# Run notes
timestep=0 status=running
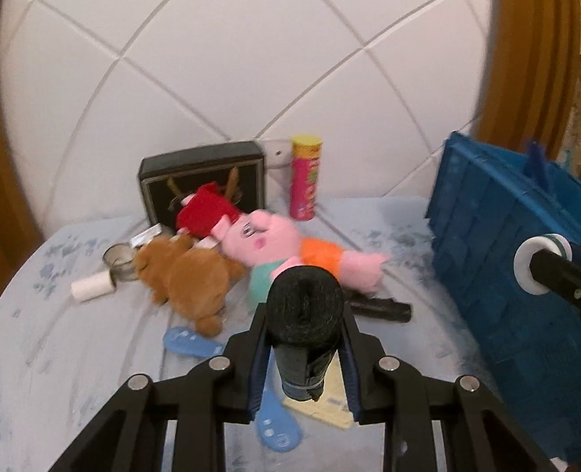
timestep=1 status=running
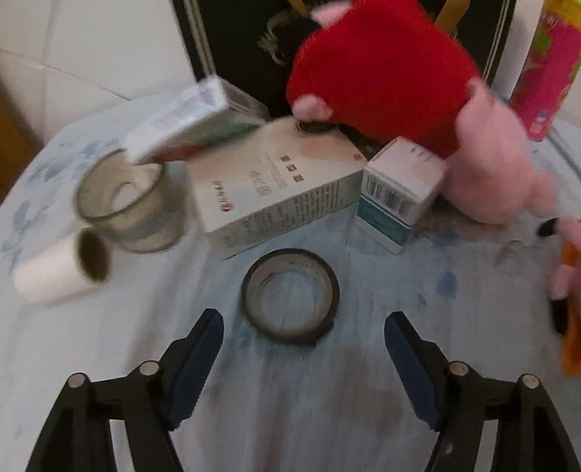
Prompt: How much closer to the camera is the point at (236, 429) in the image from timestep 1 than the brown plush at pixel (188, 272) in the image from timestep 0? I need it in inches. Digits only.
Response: 11.2

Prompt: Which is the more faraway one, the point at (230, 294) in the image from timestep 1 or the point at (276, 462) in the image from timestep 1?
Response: point at (230, 294) in the image from timestep 1

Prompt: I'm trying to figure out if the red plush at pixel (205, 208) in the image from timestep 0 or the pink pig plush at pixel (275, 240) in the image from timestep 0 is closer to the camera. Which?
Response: pink pig plush

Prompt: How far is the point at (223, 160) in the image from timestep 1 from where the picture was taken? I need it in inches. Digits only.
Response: 7.1

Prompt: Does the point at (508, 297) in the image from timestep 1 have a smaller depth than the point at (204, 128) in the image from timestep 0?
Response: Yep

